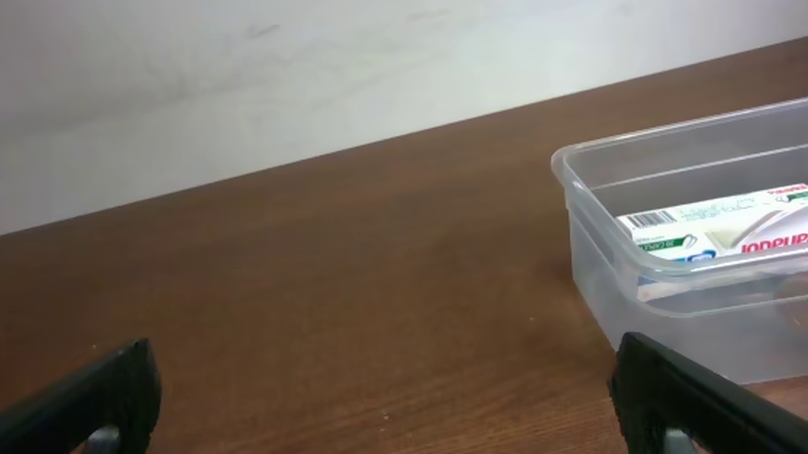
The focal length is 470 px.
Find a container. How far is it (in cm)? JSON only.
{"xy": [763, 329], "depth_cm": 22.2}
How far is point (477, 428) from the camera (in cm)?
25.8
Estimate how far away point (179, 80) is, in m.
0.555
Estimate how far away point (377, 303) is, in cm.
36.0
